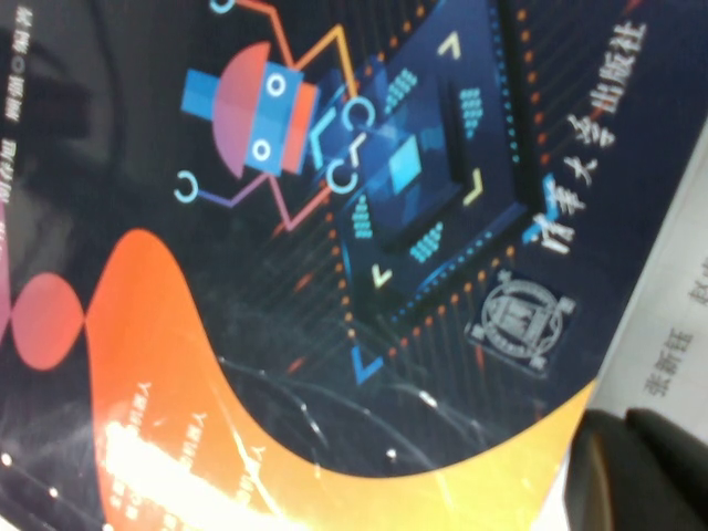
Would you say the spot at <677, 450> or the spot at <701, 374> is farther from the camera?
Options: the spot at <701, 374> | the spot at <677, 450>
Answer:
the spot at <701, 374>
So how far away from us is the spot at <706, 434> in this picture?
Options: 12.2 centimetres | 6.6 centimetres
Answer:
12.2 centimetres
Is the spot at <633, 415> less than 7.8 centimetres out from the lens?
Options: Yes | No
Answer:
No
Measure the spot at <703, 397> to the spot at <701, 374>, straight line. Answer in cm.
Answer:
0.4 centimetres.
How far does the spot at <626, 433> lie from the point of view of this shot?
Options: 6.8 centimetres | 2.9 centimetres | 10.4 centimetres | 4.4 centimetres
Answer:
10.4 centimetres
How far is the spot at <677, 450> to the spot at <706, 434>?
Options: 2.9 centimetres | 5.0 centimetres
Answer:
2.9 centimetres
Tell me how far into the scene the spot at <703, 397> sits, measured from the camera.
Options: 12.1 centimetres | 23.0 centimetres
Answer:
12.1 centimetres
